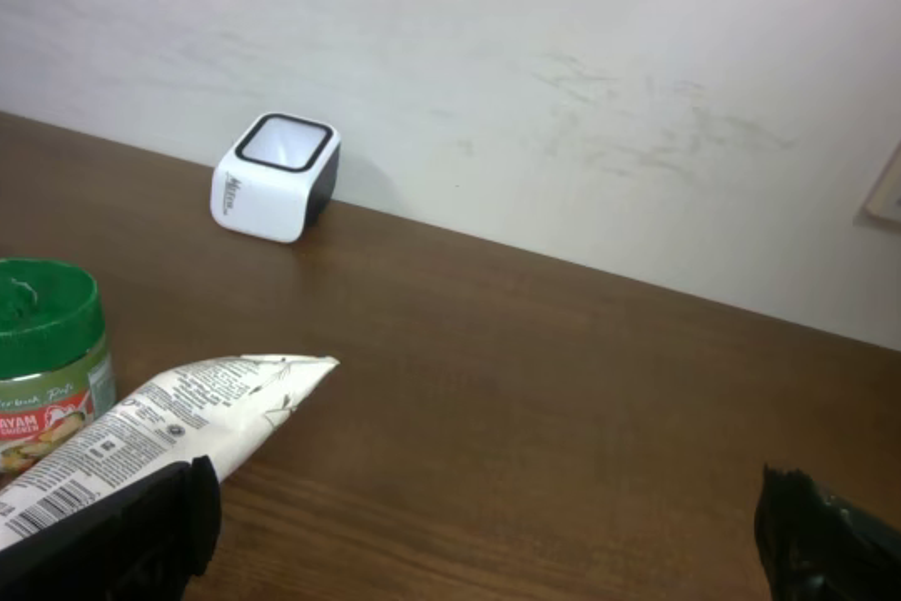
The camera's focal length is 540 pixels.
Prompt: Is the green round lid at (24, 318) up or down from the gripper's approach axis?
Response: Down.

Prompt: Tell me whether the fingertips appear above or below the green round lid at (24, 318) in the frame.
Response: Below.

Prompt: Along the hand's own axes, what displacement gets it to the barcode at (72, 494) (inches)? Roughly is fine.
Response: Left by 6 in, then down by 3 in, then forward by 3 in.

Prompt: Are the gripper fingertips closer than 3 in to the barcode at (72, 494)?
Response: Nope.

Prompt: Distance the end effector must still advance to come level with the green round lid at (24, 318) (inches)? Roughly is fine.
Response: 5 in.

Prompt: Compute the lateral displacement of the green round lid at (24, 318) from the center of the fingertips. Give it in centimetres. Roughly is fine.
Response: Left by 20 cm.

